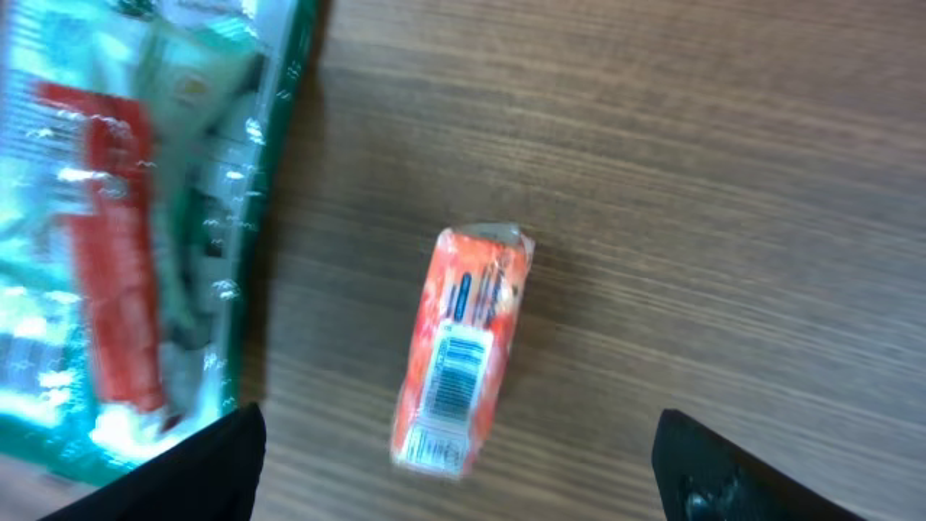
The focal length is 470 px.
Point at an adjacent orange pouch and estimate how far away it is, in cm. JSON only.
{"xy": [483, 252], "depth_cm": 13.1}
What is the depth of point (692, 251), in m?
0.171
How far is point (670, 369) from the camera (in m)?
0.177
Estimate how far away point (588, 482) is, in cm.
18.8
